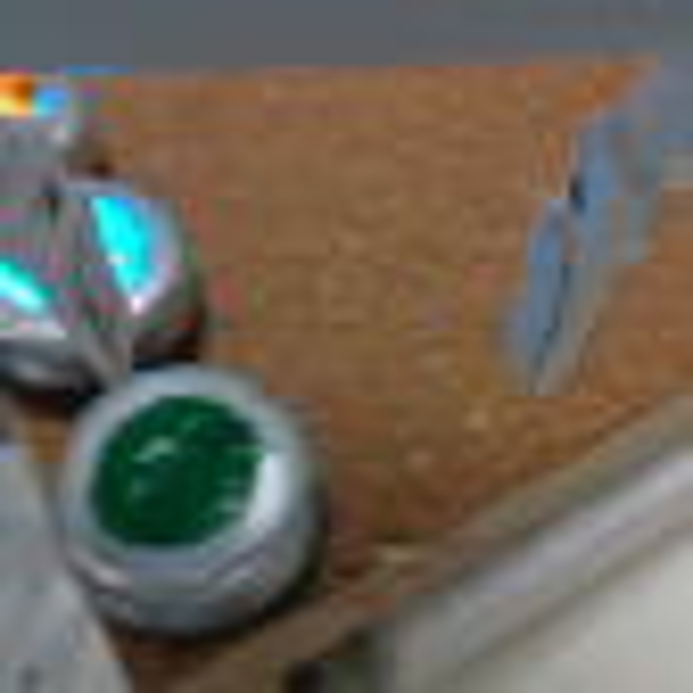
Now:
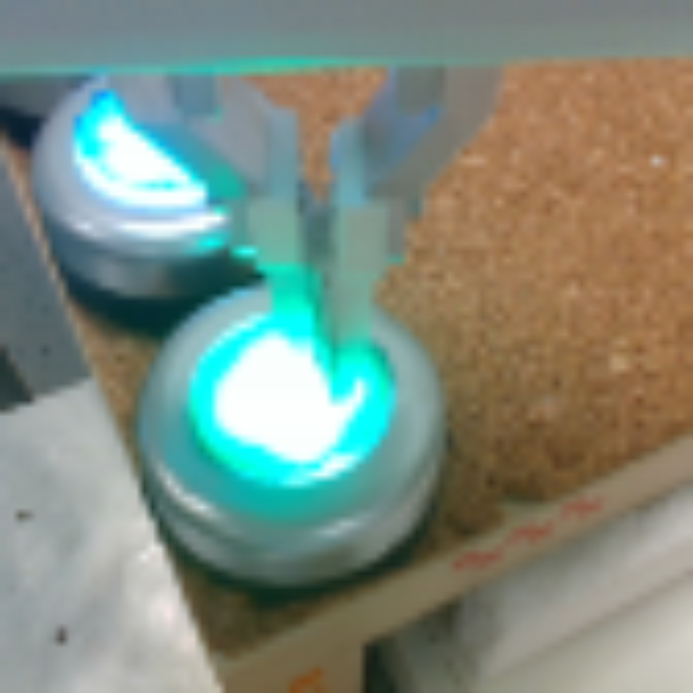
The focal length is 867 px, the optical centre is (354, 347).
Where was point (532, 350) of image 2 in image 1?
[402, 413]
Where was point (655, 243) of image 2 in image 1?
[509, 309]
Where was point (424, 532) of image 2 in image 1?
[312, 577]
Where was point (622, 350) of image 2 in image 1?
[481, 407]
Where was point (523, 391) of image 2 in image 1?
[397, 448]
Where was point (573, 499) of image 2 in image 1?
[440, 538]
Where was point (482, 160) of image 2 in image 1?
[362, 244]
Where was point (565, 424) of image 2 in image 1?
[431, 475]
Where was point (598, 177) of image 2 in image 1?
[460, 251]
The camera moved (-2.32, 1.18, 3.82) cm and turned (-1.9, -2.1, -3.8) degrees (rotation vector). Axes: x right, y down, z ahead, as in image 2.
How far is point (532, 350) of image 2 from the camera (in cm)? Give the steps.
Match in image 1: (402, 413)
Lens distortion: small
Without the rotation = (402, 413) rotated by (1.9, 2.1, 3.8) degrees = (430, 388)
Disparity in x = 430 − 532 = -102 px
Pixels from centre = 430 − 354 = 76 px
Depth = (focal length × move right − pixels from centre × move ahead) ÷ disparity = (867 × (-2.32) − 76 × 3.82) ÷ (-102) = (-2011.44 − 290.32) ÷ (-102) = -2301.76 ÷ (-102) = 22.6 cm
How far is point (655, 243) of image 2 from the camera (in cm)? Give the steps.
Match in image 1: (509, 309)
Lens distortion: small
Without the rotation = (509, 309) rotated by (1.9, 2.1, 3.8) degrees = (545, 291)
Disparity in x = 545 − 655 = -110 px
Pixels from centre = 545 − 354 = 191 px
Depth = (focal length × move right − pixels from centre × move ahead) ÷ disparity = (867 × (-2.32) − 191 × 3.82) ÷ (-110) = (-2011.44 − 729.62) ÷ (-110) = -2741.06 ÷ (-110) = 24.9 cm
